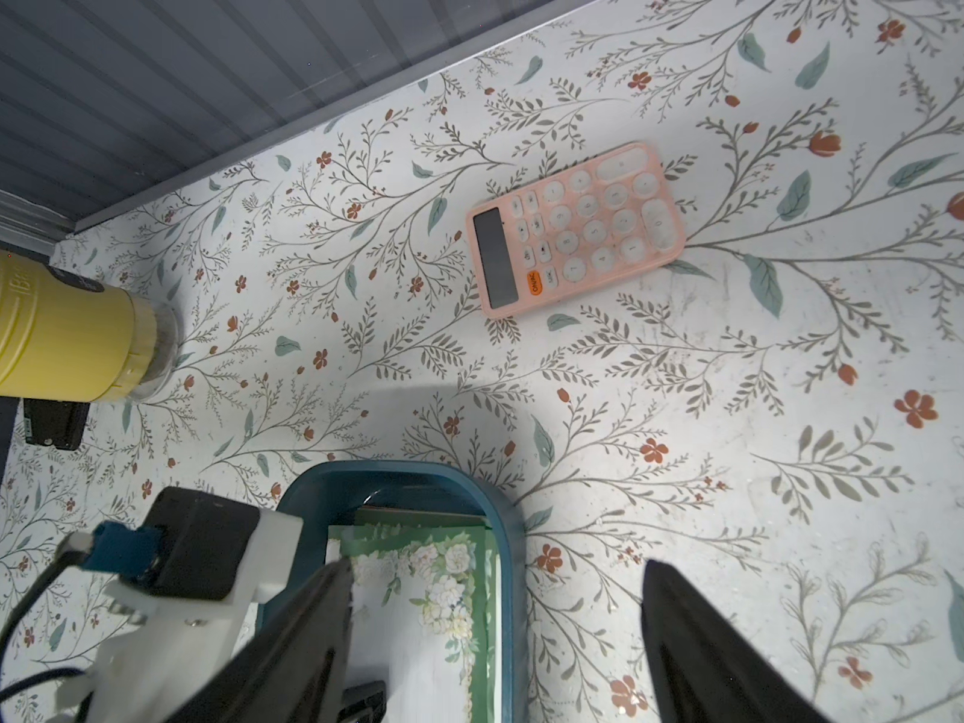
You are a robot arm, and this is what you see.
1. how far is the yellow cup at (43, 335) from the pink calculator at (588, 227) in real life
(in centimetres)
43.7
